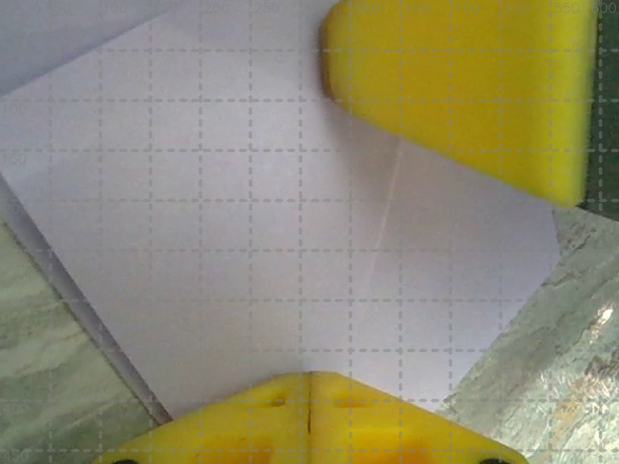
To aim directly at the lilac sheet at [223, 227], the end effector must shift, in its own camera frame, up.
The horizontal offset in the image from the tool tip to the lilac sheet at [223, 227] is 0.5 inches to the left.
